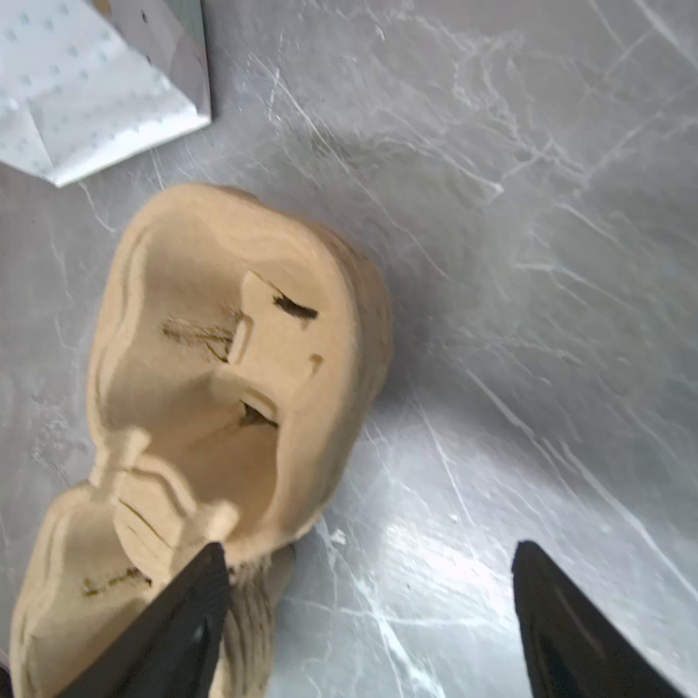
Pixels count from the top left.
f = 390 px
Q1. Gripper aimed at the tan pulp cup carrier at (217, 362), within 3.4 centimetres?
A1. no

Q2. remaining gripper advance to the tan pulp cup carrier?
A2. ~9.0 centimetres

